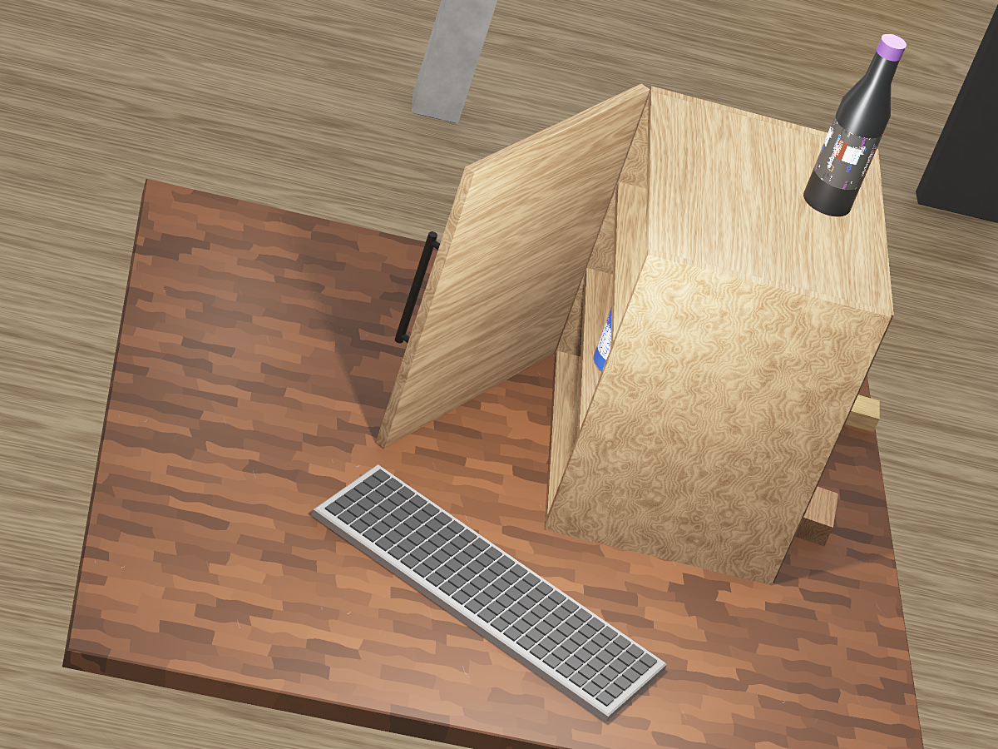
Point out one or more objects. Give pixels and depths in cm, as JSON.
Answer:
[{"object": "bottle", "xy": [855, 134], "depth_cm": 349.8}]

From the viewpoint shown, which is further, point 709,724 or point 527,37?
point 527,37

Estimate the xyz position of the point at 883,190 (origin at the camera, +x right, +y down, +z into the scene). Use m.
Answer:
(0.788, -0.376, 6.173)

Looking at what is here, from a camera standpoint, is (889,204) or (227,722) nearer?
(227,722)

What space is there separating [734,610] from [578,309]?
480mm

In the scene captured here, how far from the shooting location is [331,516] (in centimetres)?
354.3

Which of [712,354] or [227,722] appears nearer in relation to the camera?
[712,354]

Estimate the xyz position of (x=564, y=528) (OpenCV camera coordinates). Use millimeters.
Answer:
(79, 186, 3649)

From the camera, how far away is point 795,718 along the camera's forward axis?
351.2 cm

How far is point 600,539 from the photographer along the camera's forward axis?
144.01 inches

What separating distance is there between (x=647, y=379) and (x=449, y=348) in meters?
0.283

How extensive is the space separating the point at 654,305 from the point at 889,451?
2118 mm

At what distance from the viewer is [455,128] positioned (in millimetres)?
5918

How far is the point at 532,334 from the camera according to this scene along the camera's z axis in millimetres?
3839

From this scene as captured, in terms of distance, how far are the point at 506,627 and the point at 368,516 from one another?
0.726ft

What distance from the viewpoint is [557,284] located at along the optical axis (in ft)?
12.495

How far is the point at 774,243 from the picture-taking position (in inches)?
137.37

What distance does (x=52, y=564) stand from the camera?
4655mm
